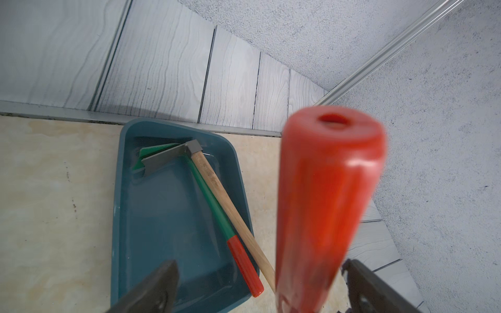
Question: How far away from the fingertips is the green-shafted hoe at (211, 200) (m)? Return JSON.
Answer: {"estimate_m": 0.292}

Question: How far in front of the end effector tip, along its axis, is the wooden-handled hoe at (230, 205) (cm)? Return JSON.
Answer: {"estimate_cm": 23.0}

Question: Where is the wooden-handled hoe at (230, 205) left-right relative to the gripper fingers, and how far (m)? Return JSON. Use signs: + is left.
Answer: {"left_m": 0.054}

